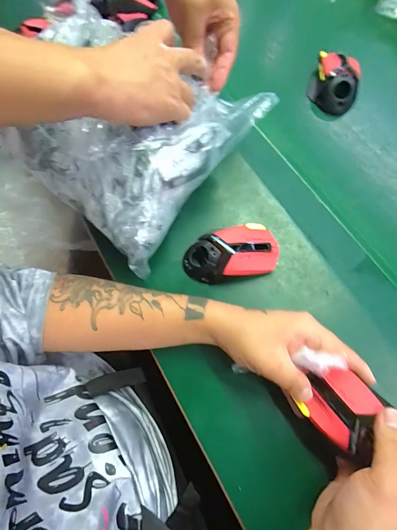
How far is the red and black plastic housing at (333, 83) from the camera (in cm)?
46.4
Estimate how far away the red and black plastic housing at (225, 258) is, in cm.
37.8
